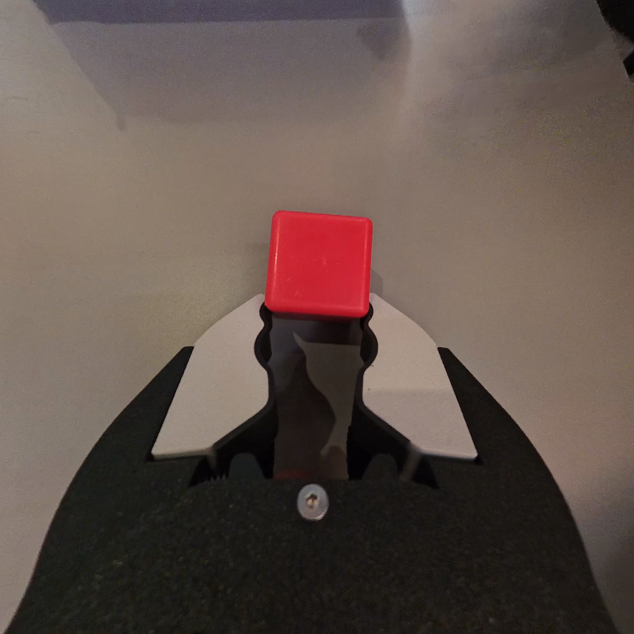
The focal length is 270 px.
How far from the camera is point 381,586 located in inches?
1.56

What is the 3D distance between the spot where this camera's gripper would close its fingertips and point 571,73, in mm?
252

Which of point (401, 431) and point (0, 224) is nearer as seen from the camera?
point (401, 431)

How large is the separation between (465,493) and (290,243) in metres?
0.093

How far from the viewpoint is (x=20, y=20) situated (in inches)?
7.05

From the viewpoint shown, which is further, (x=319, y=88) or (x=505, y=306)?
(x=319, y=88)

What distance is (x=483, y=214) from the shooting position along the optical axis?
164 mm

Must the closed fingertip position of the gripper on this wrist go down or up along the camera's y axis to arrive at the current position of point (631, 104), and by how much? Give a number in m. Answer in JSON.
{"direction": "up", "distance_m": 0.140}

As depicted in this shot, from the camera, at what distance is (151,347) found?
13.9 centimetres

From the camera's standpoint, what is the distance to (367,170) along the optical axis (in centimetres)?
16.7

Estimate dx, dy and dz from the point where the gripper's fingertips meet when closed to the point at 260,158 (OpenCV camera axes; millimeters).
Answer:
(-34, -89, 22)

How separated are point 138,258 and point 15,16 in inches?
7.97

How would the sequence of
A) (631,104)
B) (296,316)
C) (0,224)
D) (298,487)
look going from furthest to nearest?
1. (631,104)
2. (0,224)
3. (296,316)
4. (298,487)

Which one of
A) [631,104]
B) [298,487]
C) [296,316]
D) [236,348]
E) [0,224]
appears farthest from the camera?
[631,104]

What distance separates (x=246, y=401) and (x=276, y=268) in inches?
2.10

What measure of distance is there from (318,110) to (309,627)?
226mm

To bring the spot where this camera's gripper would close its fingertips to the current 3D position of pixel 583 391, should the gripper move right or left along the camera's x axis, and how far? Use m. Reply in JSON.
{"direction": "right", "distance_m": 0.145}

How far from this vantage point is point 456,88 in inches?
7.22

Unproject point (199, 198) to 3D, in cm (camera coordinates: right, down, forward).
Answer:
(-7.0, -7.0, 15.8)

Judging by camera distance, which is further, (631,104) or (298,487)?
(631,104)

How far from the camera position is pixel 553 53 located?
19.4 centimetres

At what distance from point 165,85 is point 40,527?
253mm

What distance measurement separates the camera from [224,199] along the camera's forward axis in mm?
158

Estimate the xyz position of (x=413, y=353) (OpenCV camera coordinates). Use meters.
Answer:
(0.032, 0.012, 0.089)

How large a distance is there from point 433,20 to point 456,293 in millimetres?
210

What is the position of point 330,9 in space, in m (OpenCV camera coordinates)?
(0.010, -0.224, 0.194)

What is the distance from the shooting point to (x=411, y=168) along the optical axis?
169 mm
